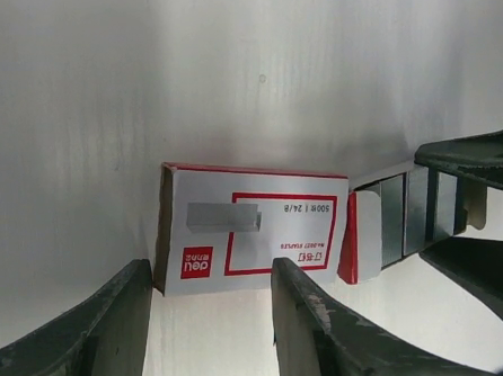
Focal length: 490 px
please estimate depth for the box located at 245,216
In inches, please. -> 6.0 inches
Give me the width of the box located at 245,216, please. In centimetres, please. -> 3.9 centimetres
